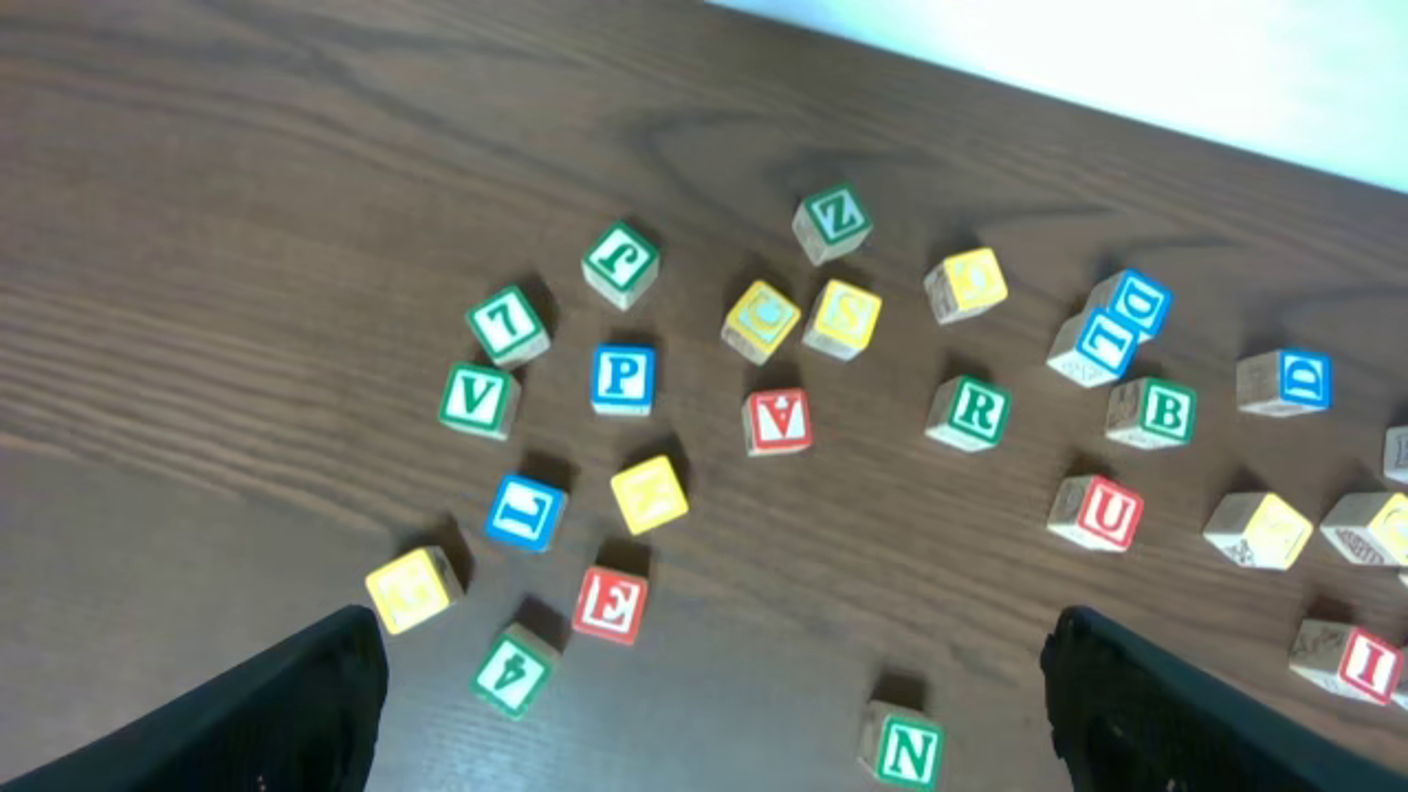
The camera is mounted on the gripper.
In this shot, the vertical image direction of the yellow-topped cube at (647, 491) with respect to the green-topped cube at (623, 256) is down.
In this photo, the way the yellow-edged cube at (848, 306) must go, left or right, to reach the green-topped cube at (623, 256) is left.
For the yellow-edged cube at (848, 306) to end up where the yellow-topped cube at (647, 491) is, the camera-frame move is 10.3 cm left, 9.4 cm down and 2.5 cm back.
